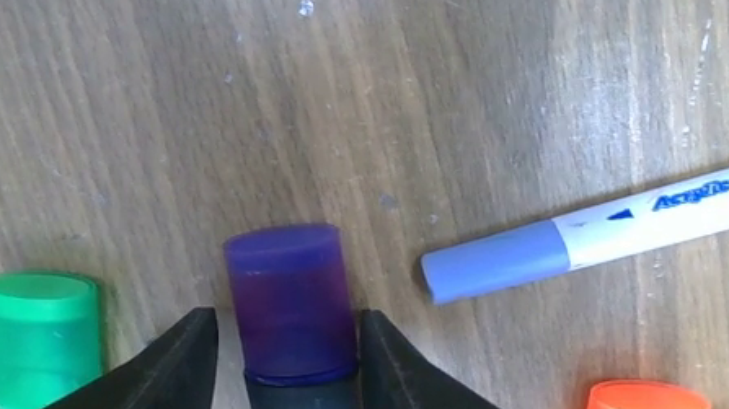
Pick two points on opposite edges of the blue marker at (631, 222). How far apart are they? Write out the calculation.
True span ≈ 1.2 cm
Edges: (624, 197), (639, 251)
Apparent span = √((639 - 624)² + (251 - 197)²) = 56 px
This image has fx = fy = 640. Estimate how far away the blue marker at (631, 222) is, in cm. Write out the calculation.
Depth = focal length · true span / apparent span = 640 · 1.2 / 56 = 13.7 cm
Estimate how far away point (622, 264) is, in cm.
14.7
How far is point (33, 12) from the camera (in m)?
0.138
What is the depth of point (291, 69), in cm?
13.8
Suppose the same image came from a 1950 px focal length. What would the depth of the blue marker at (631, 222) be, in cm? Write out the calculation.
Depth = focal length · true span / apparent span = 1950 · 1.2 / 56 = 41.8 cm
